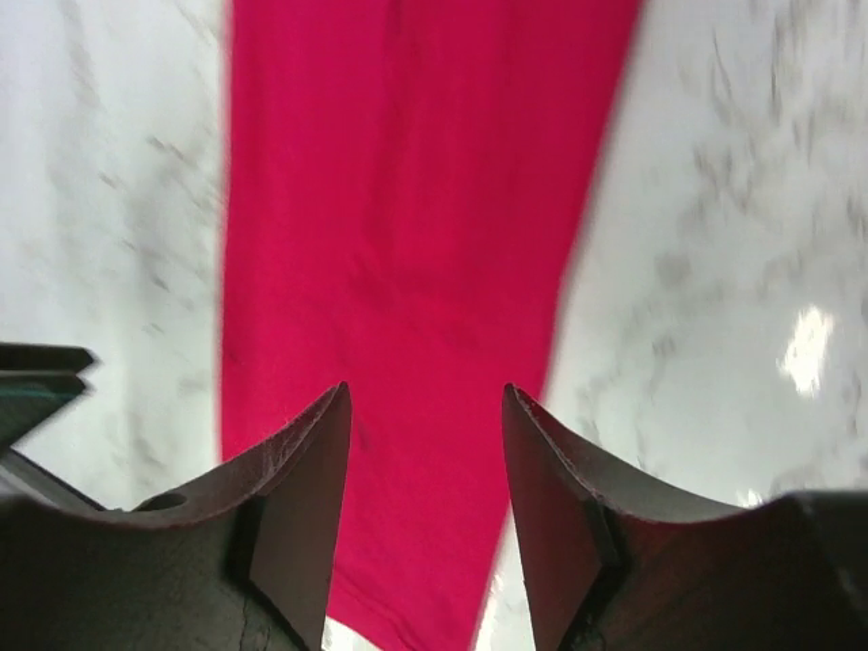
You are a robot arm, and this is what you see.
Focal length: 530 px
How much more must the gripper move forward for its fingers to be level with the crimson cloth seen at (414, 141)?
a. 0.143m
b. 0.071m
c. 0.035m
a
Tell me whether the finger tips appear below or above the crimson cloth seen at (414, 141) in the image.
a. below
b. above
a
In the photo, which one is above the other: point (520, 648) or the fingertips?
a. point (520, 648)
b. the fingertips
b
